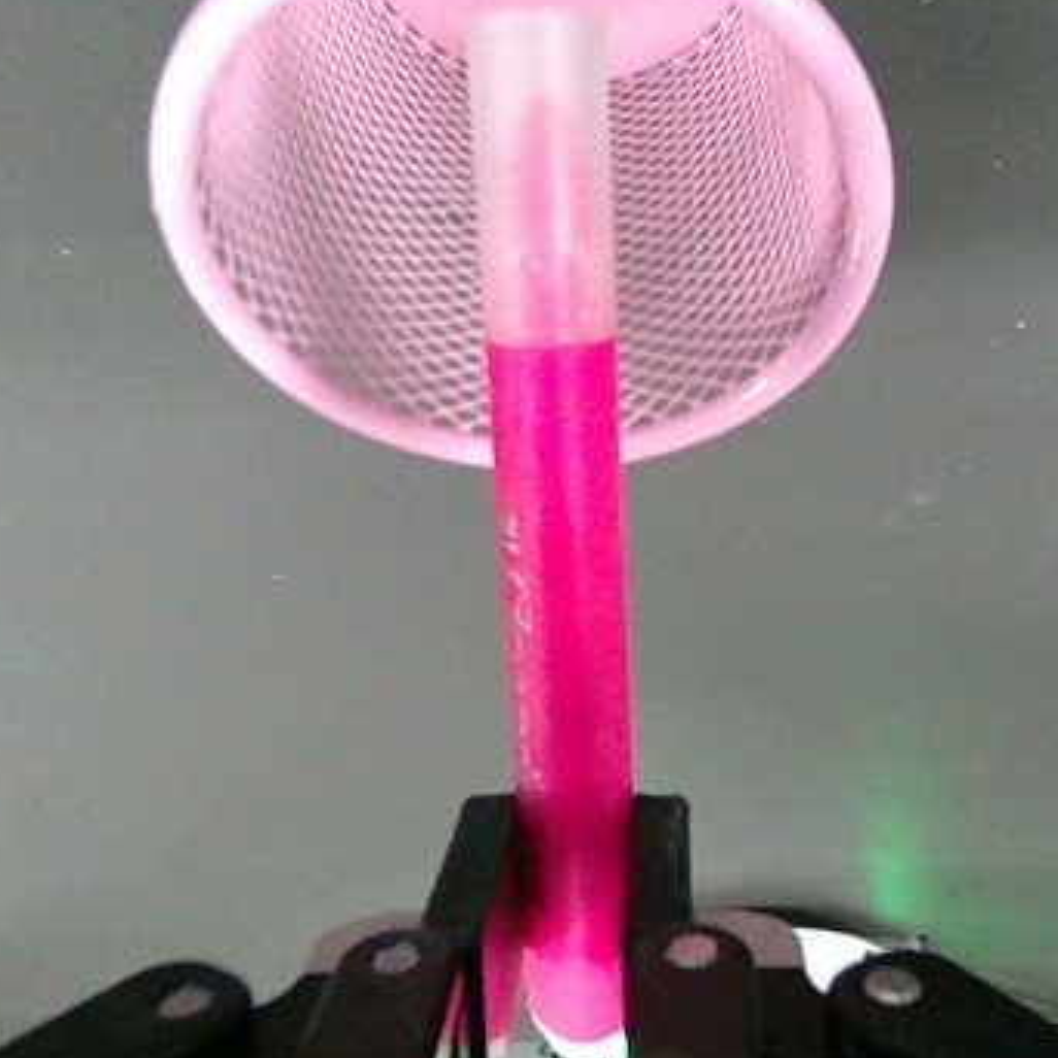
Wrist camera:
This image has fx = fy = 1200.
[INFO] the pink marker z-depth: 0.14 meters.
